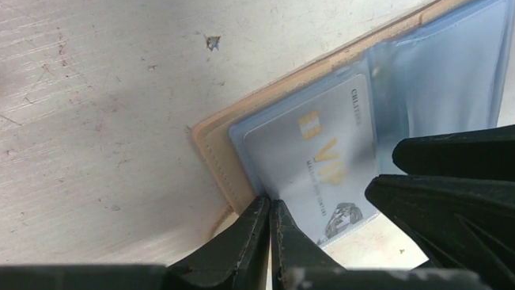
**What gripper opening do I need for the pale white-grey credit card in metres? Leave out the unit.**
0.056

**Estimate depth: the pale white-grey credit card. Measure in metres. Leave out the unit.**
0.147

